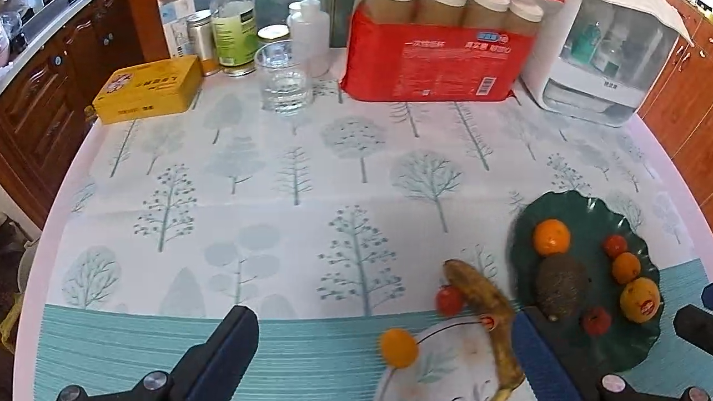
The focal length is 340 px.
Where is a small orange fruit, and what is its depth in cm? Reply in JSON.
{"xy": [400, 347], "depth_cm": 27.7}
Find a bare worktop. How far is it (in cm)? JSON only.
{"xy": [283, 203], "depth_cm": 37.7}
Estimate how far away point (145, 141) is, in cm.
41.1
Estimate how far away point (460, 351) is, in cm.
30.4
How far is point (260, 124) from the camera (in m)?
0.445
